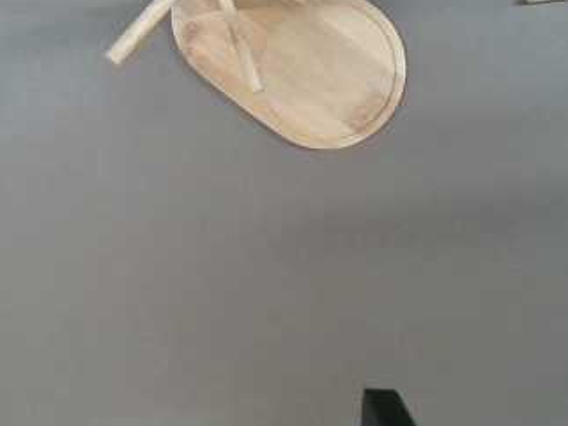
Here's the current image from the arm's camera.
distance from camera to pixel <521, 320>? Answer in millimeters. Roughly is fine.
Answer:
Around 676 millimetres
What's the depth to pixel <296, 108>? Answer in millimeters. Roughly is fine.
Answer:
Around 607 millimetres
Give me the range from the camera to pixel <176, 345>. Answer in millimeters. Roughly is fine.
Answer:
Around 645 millimetres
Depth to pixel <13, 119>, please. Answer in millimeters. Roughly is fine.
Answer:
Around 592 millimetres
